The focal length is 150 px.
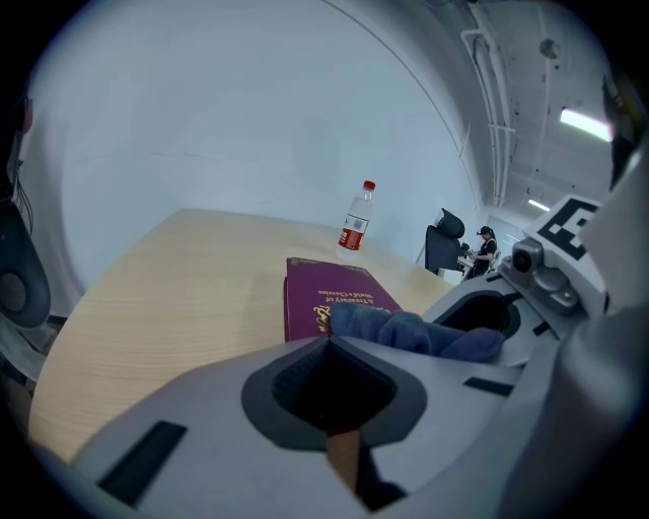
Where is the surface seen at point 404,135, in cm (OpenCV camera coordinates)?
(59.7, -92.6, 87.3)

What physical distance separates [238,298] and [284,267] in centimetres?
13.2

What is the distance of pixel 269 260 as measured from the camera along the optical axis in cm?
32.5

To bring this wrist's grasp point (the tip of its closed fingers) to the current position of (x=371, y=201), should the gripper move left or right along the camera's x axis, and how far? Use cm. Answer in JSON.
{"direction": "right", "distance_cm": 12.5}

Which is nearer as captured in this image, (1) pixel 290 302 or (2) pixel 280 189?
(1) pixel 290 302

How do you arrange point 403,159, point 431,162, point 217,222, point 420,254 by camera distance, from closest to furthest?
point 217,222 → point 403,159 → point 431,162 → point 420,254

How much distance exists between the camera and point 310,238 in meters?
0.563

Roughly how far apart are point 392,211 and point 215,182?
3.987 ft

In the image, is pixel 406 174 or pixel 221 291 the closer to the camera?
pixel 221 291

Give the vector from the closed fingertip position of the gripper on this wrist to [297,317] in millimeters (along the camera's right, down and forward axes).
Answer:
(-33, 3, 31)

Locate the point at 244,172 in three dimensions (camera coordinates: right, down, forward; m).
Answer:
(-0.350, -0.385, 0.581)

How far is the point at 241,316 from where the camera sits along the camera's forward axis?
16.9 centimetres

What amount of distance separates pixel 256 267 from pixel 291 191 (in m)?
0.569

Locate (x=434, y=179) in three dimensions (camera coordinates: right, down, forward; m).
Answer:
(1.168, -0.841, 1.298)

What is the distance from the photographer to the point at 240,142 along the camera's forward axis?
20.15 inches

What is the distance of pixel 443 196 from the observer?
1540 mm

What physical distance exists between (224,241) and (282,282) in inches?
8.24

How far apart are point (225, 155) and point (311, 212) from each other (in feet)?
1.664

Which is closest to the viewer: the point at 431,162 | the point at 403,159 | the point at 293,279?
the point at 293,279

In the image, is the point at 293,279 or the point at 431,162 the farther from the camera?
the point at 431,162

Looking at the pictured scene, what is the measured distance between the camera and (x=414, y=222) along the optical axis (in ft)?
4.631

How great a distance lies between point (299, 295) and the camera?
0.162 meters

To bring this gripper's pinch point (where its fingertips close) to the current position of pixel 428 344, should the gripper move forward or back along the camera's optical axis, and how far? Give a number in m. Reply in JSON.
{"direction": "back", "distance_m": 0.033}

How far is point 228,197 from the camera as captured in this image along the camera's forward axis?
592 millimetres

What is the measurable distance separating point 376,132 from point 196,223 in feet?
3.551

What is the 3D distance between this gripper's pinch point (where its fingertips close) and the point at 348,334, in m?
0.024

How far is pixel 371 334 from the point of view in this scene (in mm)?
115
